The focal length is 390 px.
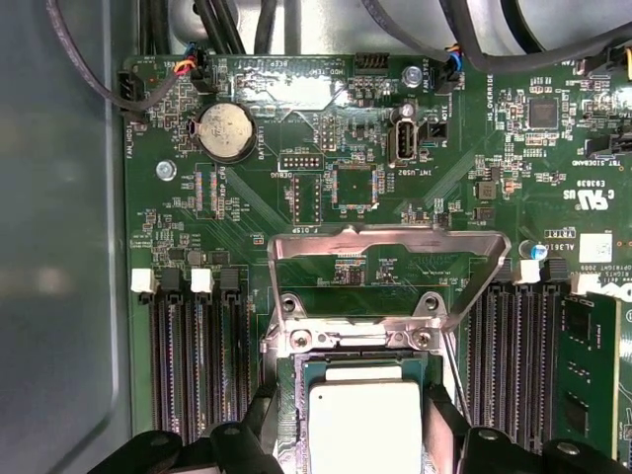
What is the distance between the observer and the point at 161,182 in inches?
5.91

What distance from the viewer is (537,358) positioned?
0.496 ft

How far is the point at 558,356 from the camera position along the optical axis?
0.149 meters

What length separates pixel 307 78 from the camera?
0.149m

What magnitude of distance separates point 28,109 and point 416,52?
5.28 inches

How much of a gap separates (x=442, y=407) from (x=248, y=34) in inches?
6.44

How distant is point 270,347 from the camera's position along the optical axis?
151mm

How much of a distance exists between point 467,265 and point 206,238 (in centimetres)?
10.2

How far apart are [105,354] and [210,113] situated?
0.312 ft

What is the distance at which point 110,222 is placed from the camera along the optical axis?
0.144m

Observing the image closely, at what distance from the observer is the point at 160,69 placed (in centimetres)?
14.9

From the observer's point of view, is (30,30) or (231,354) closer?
(30,30)

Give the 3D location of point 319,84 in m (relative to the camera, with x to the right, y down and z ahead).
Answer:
(0.002, -0.061, 0.150)

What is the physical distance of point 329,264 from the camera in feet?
0.500

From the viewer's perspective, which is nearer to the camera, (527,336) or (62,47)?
(62,47)

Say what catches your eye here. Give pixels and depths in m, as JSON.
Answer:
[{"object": "cpu cover", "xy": [385, 238], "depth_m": 0.150}, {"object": "coin battery", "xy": [225, 131], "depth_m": 0.143}]

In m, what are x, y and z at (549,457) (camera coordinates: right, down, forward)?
(0.057, 0.052, 0.094)
